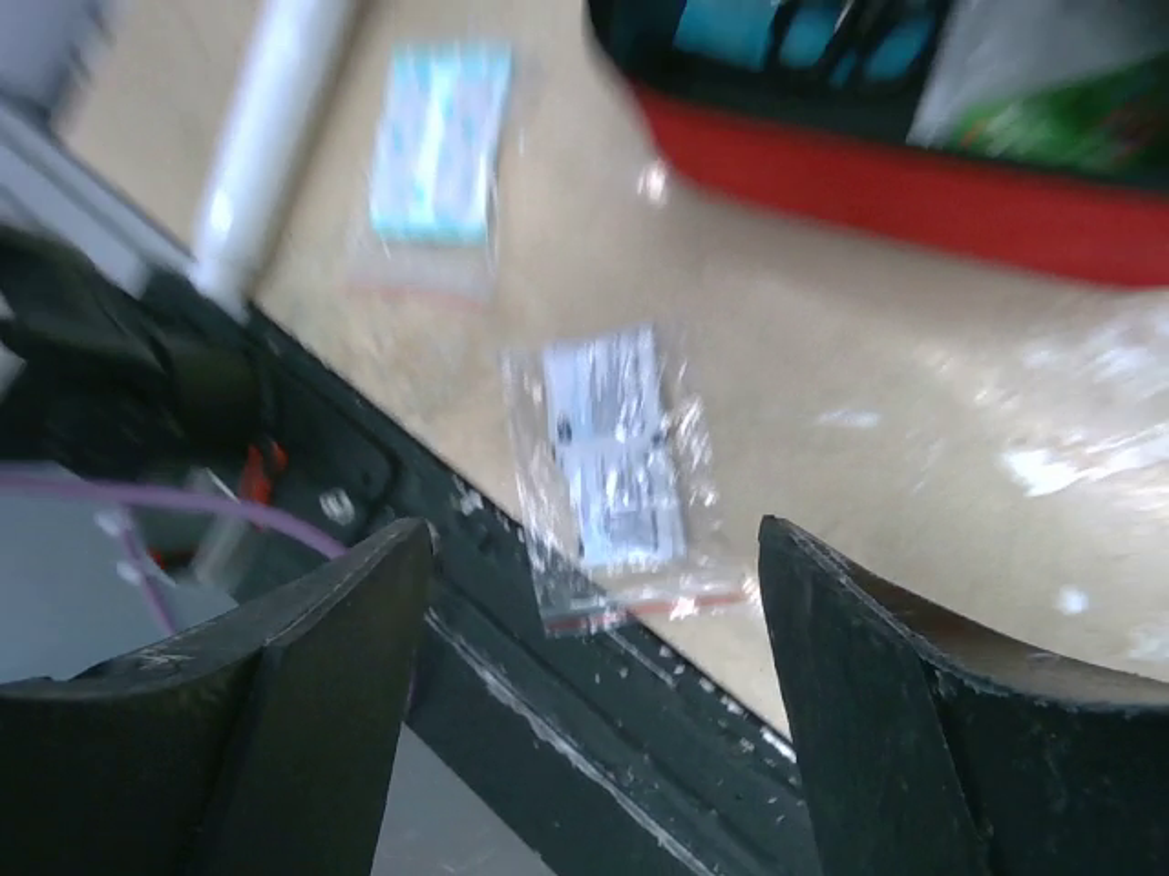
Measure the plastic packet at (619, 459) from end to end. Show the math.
True size ≈ 12.5 cm
Edge pixels: (595, 339), (651, 616)
Apparent size = √((651 − 595)² + (616 − 339)²) = 283 px
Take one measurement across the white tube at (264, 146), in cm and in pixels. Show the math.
True size ≈ 4.2 cm
Edge pixels: (223, 131), (298, 159)
Apparent size = √((298 − 223)² + (159 − 131)²) = 80 px
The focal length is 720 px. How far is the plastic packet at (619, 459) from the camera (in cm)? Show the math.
Distance = focal length × true size / apparent size = 720 × 12.5 / 283 = 31.8 cm
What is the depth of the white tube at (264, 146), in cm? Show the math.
Distance = focal length × true size / apparent size = 720 × 4.2 / 80 = 37.8 cm
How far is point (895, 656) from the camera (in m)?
0.084
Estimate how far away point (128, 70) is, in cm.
43.2
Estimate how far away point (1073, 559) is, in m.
0.258
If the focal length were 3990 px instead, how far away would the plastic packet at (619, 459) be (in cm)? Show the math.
Distance = focal length × true size / apparent size = 3990 × 12.5 / 283 = 176.2 cm
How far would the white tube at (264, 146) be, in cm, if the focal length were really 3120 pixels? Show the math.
Distance = focal length × true size / apparent size = 3120 × 4.2 / 80 = 163.8 cm
